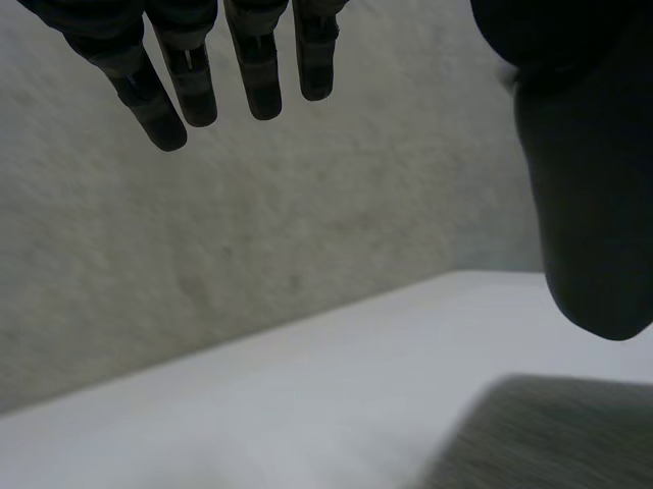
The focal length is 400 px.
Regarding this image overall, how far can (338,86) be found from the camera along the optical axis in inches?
29.28
